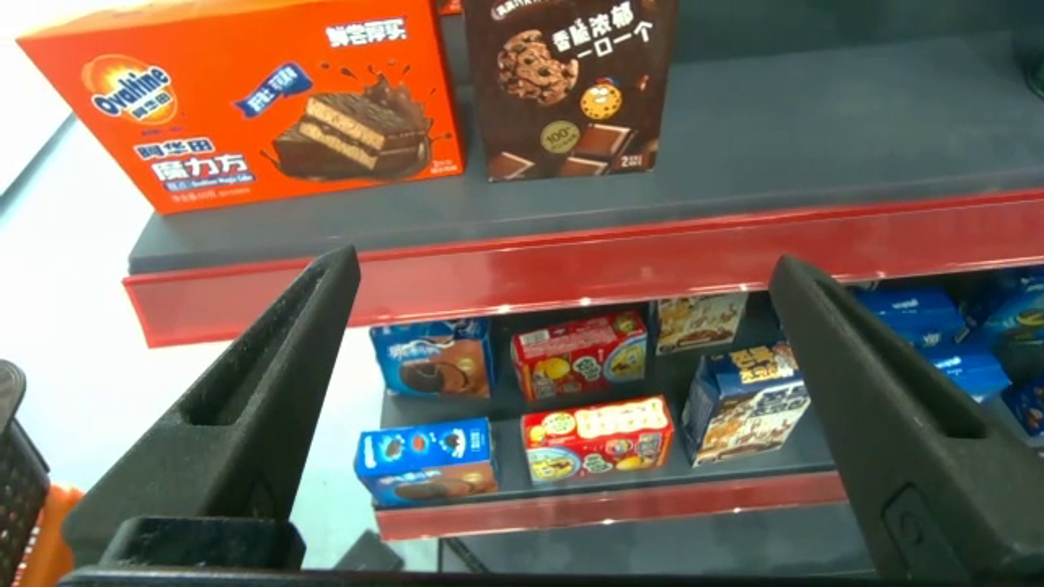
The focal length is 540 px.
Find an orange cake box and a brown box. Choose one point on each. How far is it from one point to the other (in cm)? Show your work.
Orange cake box: at (252, 100), depth ~ 16.5 cm
Brown box: at (571, 56), depth ~ 15.4 cm
Gap in the image plane ~ 9.8 cm
Depth gap = 16.5 - 15.4 = 1.1 cm
Straight-line distance = sqrt(gap in the image plane**2 + depth gap**2) = sqrt(9.8**2 + 1.1**2) = 9.9 cm
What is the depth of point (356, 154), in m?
0.183
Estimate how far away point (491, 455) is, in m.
0.389
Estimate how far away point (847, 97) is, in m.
0.217
